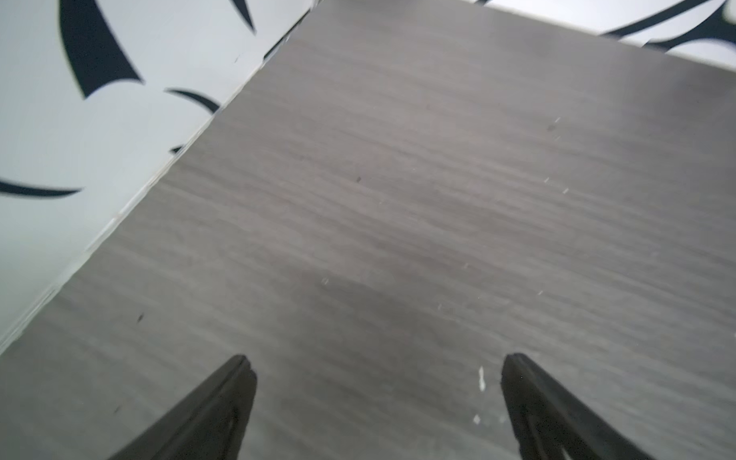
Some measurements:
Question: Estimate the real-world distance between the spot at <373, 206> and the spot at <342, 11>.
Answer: 27.0cm

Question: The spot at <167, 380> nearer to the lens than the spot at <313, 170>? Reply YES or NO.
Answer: YES

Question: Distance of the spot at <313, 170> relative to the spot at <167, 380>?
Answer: 14.7cm

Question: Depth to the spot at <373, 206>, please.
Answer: 19.3cm

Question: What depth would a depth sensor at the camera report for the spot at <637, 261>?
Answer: 17.9cm

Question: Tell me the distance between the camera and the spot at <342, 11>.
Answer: 32.0cm

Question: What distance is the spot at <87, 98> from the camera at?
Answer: 19.4cm

